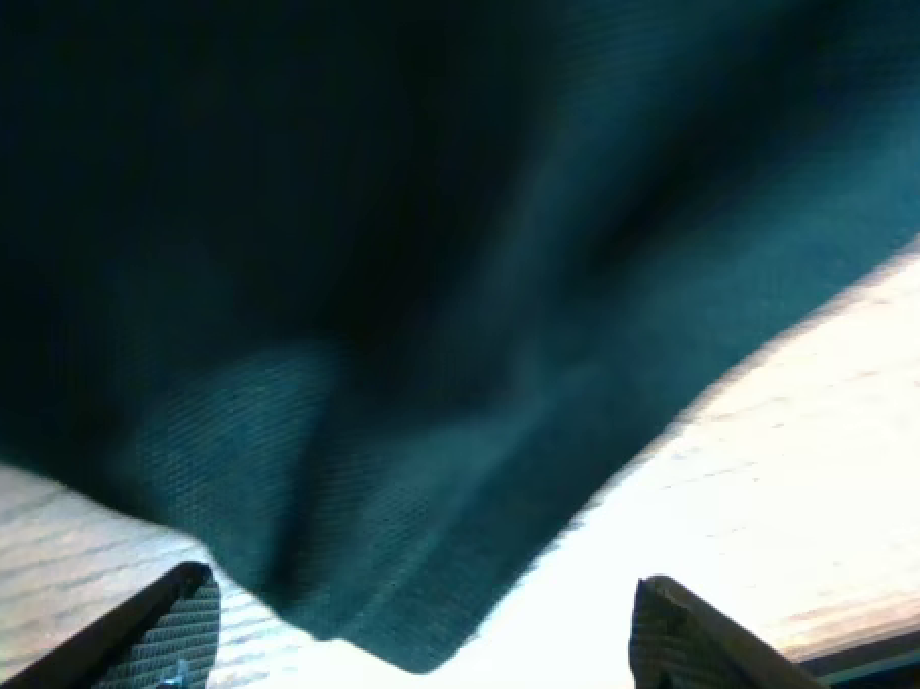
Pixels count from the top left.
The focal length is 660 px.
* **the black fabric seen at 309,266 distance from fingertips:** 5.0 centimeters
